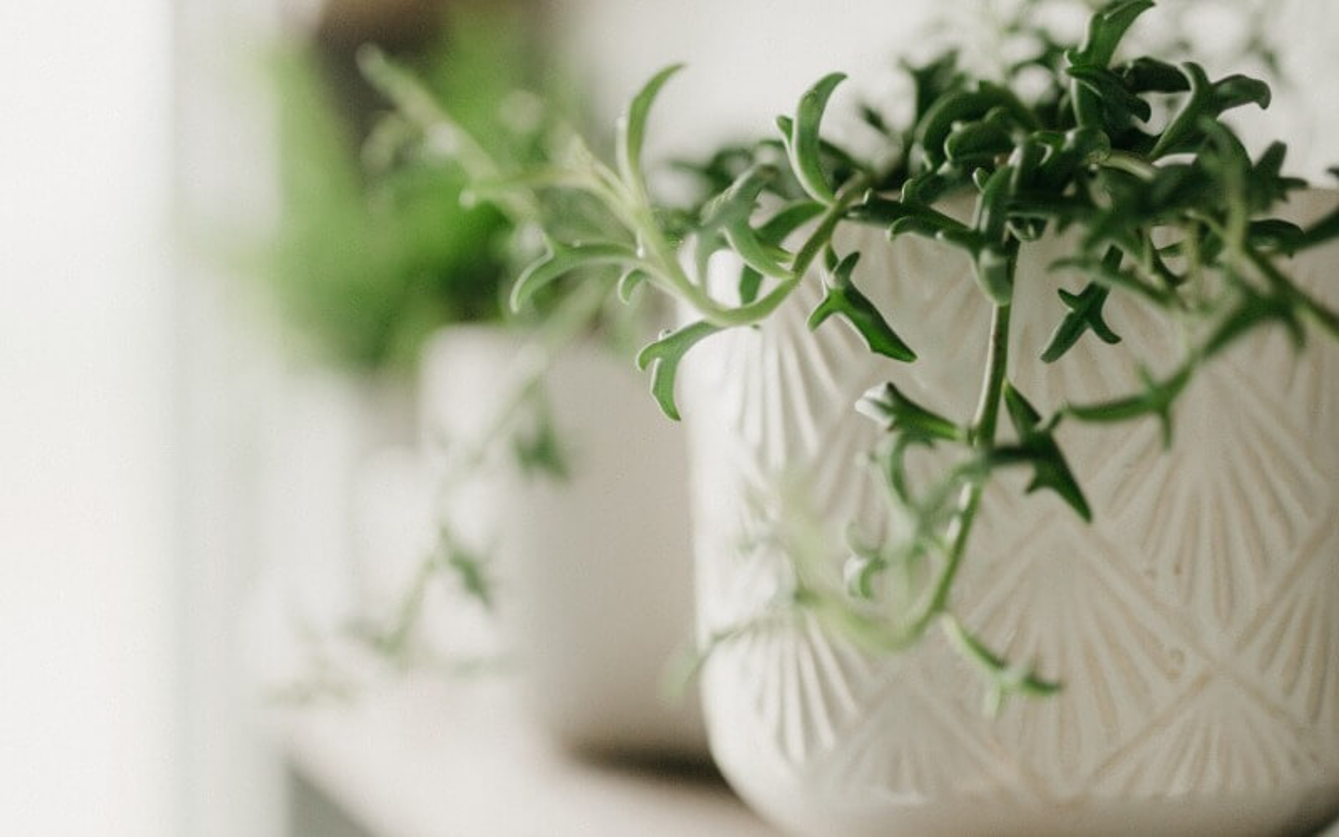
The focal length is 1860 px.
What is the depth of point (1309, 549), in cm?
32.3
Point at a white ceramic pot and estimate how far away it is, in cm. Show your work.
Location: (579, 543)
Edge pixels: (502, 332), (653, 754)
Size in pixels = sqrt((653 - 502)^2 + (754 - 332)^2) = 448 px
Real size: about 11.3 cm
Distance from the camera = focal length * real size / size in pixels = 1860 * 11.3 / 448 = 46.9 cm
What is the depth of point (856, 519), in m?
0.331
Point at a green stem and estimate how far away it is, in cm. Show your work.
Location: (973, 486)
Edge pixels: (919, 633), (1010, 305)
Size in pixels = sqrt((1010 - 919)^2 + (633 - 305)^2) = 340 px
Real size: about 5.2 cm
Distance from the camera = focal length * real size / size in pixels = 1860 * 5.2 / 340 = 28.4 cm
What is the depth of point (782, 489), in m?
0.334
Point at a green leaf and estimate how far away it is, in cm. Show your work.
Location: (1040, 454)
Edge pixels: (1005, 382), (1085, 519)
Size in pixels = sqrt((1085 - 1005)^2 + (519 - 382)^2) = 159 px
Real size: about 2.3 cm
Distance from the camera = focal length * real size / size in pixels = 1860 * 2.3 / 159 = 26.9 cm
